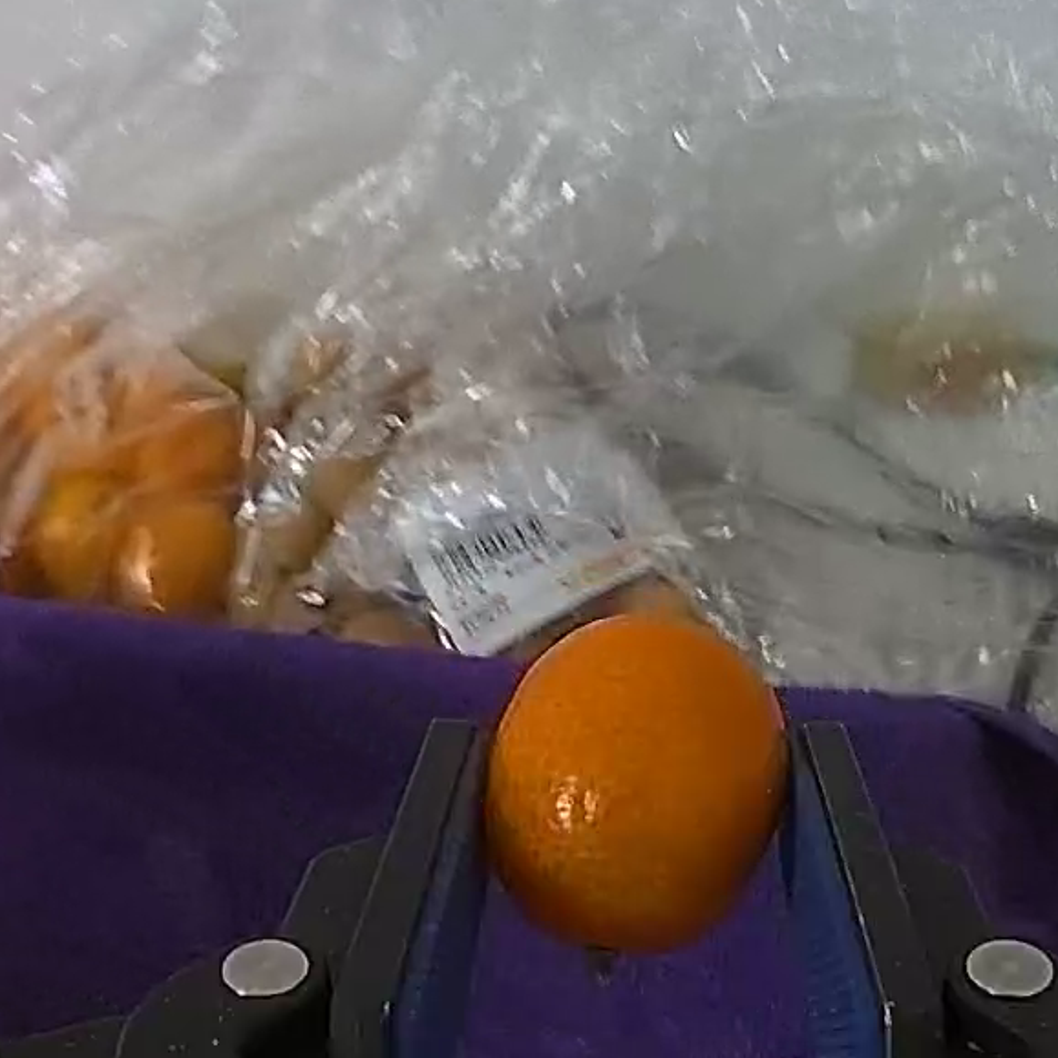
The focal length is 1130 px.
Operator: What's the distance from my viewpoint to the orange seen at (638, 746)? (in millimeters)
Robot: 107 mm
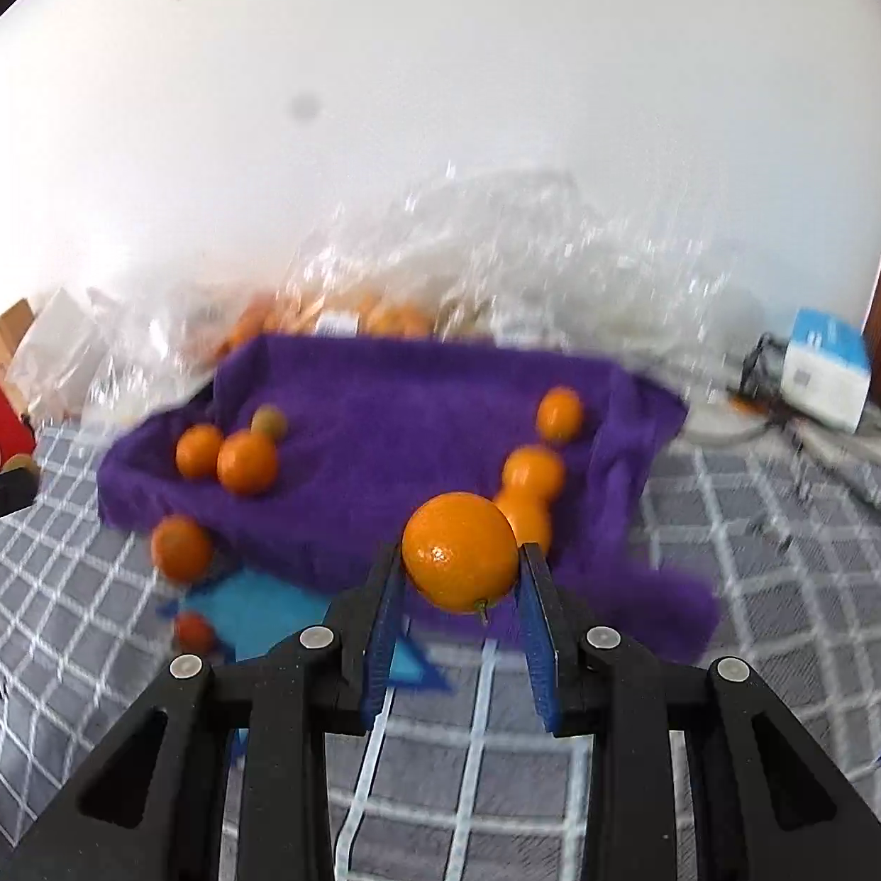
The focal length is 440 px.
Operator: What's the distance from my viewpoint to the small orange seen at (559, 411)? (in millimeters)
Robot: 275 mm
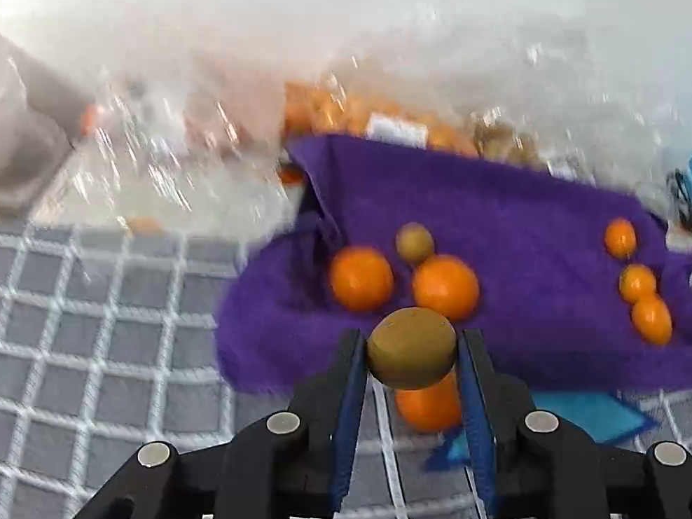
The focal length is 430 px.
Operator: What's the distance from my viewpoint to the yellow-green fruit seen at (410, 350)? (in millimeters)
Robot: 109 mm
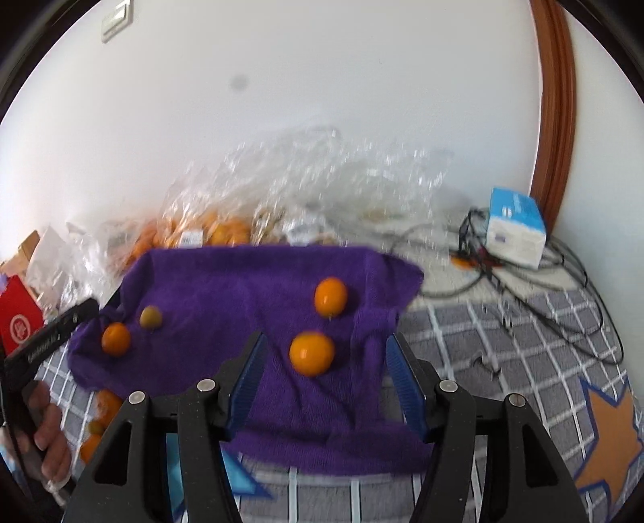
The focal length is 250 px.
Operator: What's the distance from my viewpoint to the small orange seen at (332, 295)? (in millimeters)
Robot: 225 mm
